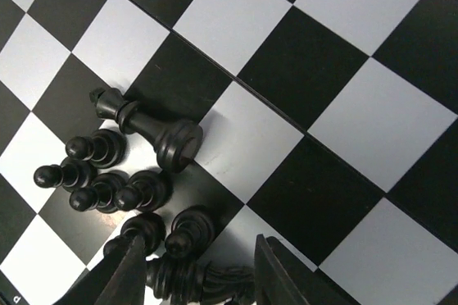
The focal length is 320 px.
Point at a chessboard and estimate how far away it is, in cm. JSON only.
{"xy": [309, 54], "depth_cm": 10.9}
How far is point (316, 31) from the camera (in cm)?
10.9
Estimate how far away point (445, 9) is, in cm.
9.9
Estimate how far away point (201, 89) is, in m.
0.12
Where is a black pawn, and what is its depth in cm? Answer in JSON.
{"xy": [96, 197], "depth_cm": 11.1}
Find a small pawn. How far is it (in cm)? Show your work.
Position in the image: (73, 175)
Edges: (36, 170), (93, 177)
Span in pixels = √((93 − 36)² + (177 − 170)²) = 57 px
True span ≈ 2.1 cm
Distance = focal length × true span ÷ span in pixels = 320 × 2.1 ÷ 57 = 11.8 cm
